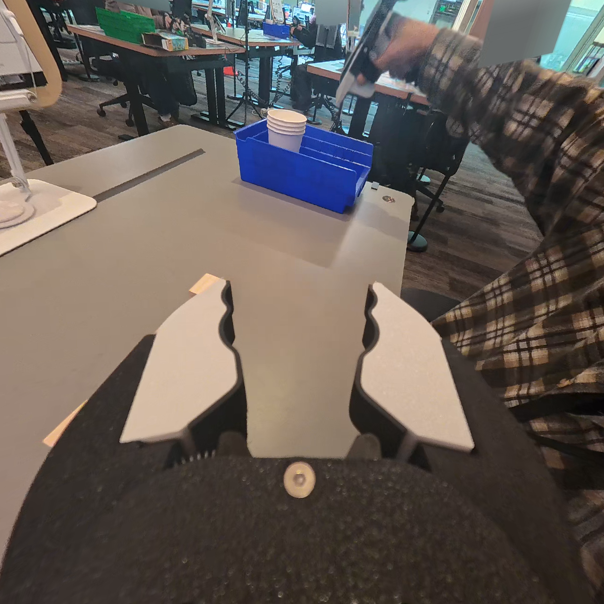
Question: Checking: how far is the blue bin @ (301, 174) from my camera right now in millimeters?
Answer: 569 mm

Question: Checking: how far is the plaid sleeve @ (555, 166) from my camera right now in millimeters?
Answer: 352 mm

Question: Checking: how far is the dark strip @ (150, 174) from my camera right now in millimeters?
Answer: 586 mm

